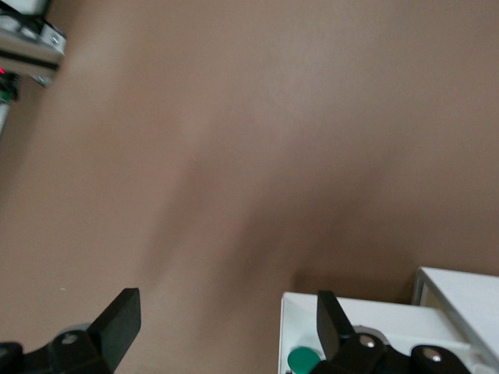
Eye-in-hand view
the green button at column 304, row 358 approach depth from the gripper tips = 16.6 centimetres
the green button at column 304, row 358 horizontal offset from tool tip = 7.4 centimetres right
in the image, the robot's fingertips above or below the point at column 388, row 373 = above
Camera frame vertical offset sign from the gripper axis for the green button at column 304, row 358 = down
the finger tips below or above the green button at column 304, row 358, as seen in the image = above
